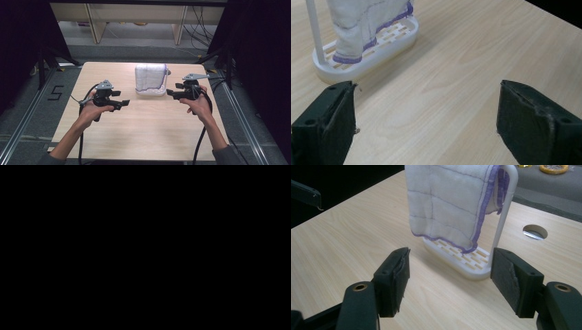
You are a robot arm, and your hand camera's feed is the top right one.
Is it more than 46 cm from the camera to the point at [370, 59]? (yes/no)
No.
the point at [435, 163] further than 20 cm from cam
(yes/no)
Yes.
Need depth of the point at [344, 105] from the camera.
About 8.1 cm.
the depth at the point at [403, 50]?
About 33.7 cm.
How far is the point at [482, 6] from where the picture was taken?
About 47.1 cm.
From the camera's point of view, is the point at [540, 129] or the point at [395, 47] farther away?
The point at [395, 47].
